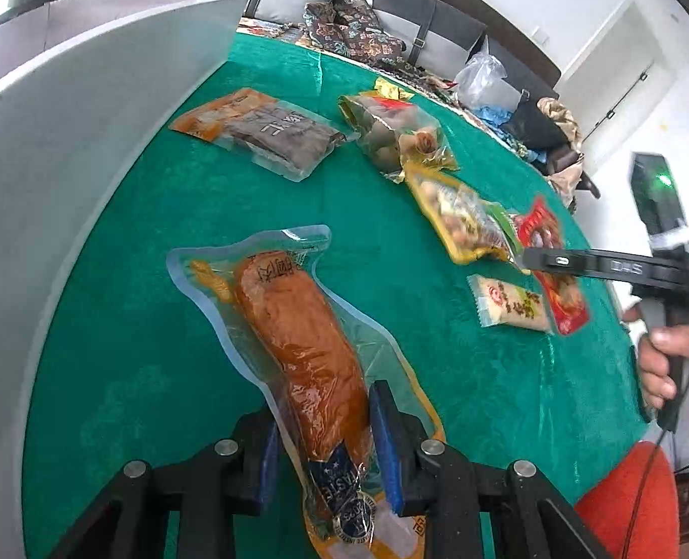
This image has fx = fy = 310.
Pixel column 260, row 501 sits 5.8 cm from the camera.
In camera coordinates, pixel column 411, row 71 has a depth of 86.5 cm.
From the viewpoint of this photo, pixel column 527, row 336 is 22.7 cm away.
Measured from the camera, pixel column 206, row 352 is 11.8 cm away.
